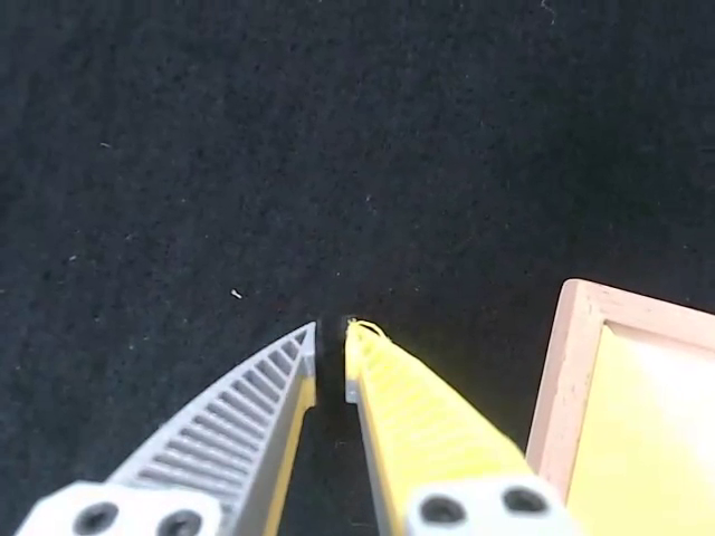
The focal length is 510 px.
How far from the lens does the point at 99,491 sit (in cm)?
7.5

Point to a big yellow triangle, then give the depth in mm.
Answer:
(654, 437), 141 mm

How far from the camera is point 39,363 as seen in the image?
0.448 feet

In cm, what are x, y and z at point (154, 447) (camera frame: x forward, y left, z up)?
(8.9, 3.3, -3.3)

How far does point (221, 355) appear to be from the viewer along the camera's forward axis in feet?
0.46

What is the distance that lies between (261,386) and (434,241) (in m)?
0.07

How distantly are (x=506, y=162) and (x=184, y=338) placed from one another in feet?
0.35

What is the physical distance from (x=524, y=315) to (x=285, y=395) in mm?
78

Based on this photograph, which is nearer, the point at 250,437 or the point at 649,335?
the point at 250,437

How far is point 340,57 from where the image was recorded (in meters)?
0.15

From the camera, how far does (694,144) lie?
0.515ft

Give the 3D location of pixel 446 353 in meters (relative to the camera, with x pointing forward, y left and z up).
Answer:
(0.146, -0.029, -0.026)

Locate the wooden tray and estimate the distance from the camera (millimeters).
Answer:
[556, 379], 140 millimeters

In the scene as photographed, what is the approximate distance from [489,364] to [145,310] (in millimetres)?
98

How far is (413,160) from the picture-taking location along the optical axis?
5.87 inches

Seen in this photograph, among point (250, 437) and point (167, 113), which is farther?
point (167, 113)

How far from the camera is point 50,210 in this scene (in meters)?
0.14

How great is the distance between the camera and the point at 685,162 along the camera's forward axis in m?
0.16
